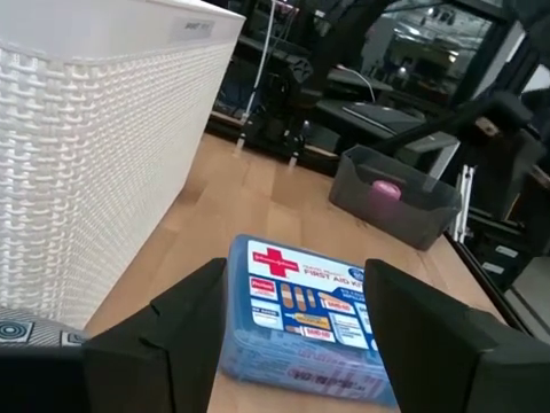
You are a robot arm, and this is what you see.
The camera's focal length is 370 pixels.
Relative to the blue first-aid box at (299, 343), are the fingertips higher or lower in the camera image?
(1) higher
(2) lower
1
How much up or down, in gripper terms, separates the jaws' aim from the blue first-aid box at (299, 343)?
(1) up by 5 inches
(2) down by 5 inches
2
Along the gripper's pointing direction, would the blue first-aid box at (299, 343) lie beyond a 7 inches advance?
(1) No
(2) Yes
1
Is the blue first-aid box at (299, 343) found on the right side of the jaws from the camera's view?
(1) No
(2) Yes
2
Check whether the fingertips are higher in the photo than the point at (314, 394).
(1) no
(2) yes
2
